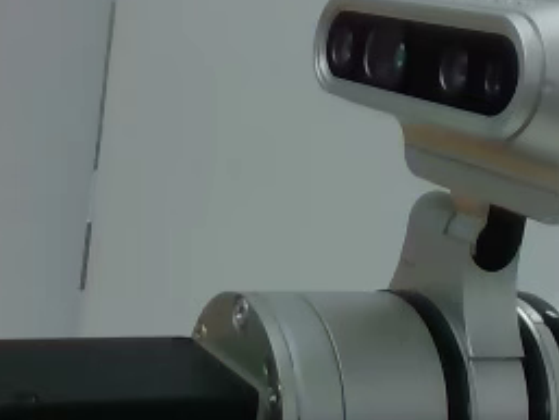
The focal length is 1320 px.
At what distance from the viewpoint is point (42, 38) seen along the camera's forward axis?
0.77m

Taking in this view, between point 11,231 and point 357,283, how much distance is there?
0.686ft

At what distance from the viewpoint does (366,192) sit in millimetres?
801

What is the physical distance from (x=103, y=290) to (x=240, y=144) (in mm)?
131

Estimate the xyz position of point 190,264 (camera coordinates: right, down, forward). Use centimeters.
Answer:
(-5.6, 3.4, 83.2)

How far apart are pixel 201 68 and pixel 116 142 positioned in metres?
0.07

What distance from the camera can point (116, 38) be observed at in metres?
0.84

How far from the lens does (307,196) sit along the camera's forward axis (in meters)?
0.81

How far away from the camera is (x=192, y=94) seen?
83.1 centimetres

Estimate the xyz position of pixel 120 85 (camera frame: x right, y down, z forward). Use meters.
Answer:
(-0.101, -0.079, 0.844)

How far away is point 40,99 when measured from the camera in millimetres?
772

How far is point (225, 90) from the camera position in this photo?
825 mm

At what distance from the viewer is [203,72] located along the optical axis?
2.720 feet

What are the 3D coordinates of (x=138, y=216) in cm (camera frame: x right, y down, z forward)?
(-9.0, 0.4, 84.1)

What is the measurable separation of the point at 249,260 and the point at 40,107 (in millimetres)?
159

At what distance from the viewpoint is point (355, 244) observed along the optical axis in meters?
0.80
